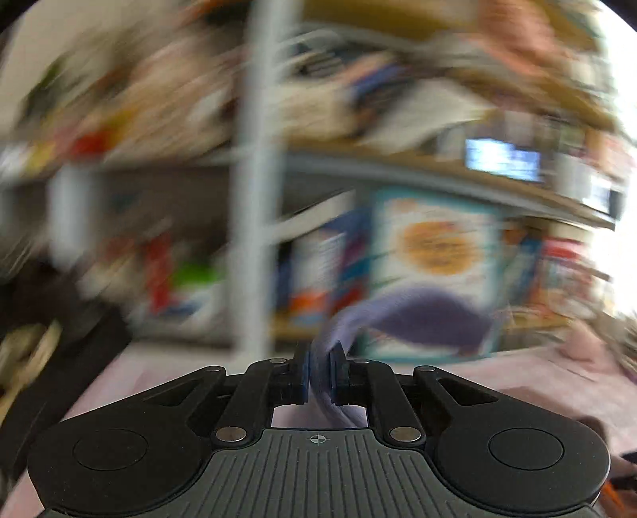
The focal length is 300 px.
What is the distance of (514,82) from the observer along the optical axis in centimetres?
41.6

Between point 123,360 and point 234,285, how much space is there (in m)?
0.22

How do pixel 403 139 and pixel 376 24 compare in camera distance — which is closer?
pixel 403 139

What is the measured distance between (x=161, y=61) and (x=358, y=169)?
1.290ft

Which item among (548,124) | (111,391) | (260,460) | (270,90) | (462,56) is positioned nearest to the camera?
(260,460)

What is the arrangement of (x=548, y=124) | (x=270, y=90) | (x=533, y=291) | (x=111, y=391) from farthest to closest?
(x=533, y=291) → (x=548, y=124) → (x=270, y=90) → (x=111, y=391)

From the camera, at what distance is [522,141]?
1.549 feet

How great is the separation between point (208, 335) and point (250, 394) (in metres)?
0.46

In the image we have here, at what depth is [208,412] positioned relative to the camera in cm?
7.0

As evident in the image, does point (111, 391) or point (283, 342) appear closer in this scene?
point (111, 391)

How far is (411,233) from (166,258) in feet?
1.52

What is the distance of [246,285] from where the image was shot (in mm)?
411

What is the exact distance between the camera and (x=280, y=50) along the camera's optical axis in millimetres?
337

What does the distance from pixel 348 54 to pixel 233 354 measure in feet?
1.75

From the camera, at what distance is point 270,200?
391 millimetres

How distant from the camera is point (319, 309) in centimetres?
46.3

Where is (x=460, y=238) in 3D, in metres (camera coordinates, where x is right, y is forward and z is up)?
(0.249, 0.483, 0.064)

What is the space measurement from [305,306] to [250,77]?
1.163ft

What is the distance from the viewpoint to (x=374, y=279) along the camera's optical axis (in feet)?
1.52

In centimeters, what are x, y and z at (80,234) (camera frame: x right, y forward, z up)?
(-52.0, 48.7, 8.8)

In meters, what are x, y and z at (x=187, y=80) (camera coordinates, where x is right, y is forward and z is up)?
(-0.184, 0.319, 0.270)

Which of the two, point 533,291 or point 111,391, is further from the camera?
point 533,291

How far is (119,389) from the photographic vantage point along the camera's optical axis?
294 mm
